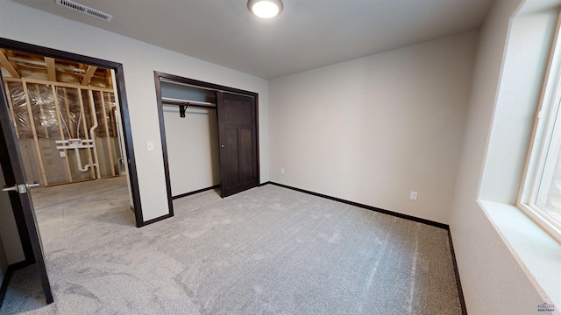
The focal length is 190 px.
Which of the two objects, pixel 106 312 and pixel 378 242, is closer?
pixel 106 312

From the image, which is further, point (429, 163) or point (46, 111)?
point (46, 111)

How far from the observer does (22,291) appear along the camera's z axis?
147 centimetres

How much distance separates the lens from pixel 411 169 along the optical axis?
8.19ft

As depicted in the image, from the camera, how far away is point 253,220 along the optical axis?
259cm

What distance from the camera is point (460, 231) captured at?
171 cm

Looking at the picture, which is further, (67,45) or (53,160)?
(53,160)

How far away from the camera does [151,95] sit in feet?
7.82

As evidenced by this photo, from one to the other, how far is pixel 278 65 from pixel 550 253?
320 centimetres

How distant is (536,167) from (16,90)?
7496 mm

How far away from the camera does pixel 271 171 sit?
429 cm

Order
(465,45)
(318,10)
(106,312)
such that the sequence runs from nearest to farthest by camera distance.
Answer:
(106,312) < (318,10) < (465,45)

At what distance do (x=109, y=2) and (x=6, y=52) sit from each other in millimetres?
3301

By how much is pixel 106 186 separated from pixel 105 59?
3381mm

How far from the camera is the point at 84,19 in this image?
5.92 feet

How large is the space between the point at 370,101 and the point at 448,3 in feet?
4.11

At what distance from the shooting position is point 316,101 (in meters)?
3.27

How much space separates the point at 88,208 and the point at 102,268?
6.45 ft

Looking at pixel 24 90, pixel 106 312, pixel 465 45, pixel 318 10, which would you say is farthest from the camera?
pixel 24 90

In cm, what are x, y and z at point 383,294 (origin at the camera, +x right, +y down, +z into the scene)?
(80, 107, 145)

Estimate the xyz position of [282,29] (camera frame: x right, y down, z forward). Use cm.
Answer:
(2, -135, 195)

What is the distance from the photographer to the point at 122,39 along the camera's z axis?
83.6 inches

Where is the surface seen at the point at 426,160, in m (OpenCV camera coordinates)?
(1.87, 0.04, 2.38)
